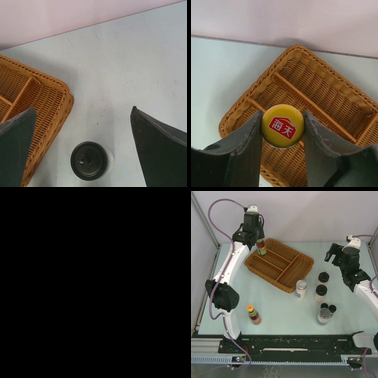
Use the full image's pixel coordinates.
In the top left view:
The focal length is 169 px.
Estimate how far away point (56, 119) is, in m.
0.37
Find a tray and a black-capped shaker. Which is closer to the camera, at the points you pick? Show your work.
Tray: at (46, 117), depth ≈ 44.1 cm
Black-capped shaker: at (89, 160), depth ≈ 27.1 cm
Compare the depths: 27.1 < 44.1
Answer: black-capped shaker
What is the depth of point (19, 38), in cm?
56.0
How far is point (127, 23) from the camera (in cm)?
49.1
